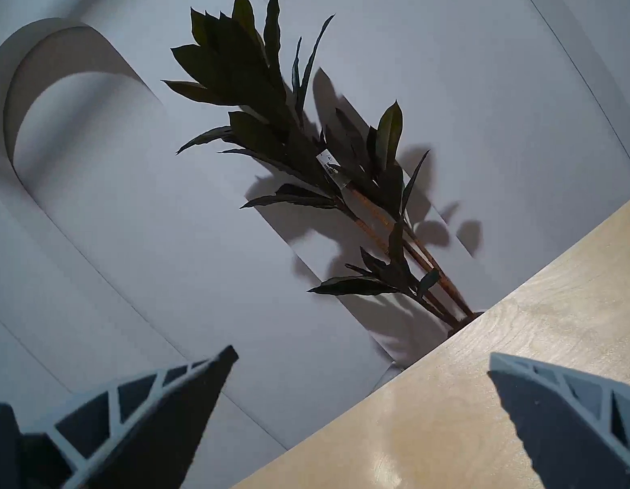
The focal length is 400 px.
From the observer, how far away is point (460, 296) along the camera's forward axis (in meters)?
1.35

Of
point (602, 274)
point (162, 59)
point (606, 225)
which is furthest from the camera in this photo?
point (162, 59)

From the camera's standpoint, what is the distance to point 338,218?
1410 millimetres

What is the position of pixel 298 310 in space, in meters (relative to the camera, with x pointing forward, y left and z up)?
(1.711, 0.081, -0.284)

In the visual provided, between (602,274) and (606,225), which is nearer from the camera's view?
(602,274)

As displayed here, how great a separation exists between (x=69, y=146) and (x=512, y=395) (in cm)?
192.8

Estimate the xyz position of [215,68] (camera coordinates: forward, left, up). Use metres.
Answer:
(0.997, 0.260, 0.446)

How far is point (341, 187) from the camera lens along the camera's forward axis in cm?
120.9

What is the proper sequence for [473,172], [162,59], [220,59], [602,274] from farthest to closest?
[473,172] → [162,59] → [220,59] → [602,274]

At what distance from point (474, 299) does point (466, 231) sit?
0.30 meters

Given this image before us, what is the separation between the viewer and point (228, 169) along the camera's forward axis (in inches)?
55.82

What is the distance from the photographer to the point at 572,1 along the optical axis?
112.8cm

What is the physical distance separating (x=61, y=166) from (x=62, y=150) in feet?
0.22

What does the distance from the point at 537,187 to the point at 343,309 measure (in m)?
0.96

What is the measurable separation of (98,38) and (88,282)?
3.235 feet

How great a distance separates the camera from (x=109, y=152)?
161.2 centimetres

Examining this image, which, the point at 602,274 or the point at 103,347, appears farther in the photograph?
the point at 103,347

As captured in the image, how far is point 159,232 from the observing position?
5.525ft

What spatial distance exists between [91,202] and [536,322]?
1.78 m

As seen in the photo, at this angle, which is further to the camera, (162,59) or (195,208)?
(195,208)

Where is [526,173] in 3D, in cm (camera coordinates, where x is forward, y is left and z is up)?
(148.0, -84.7, 29.4)

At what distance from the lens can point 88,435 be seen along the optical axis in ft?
0.26

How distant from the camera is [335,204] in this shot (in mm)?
1266
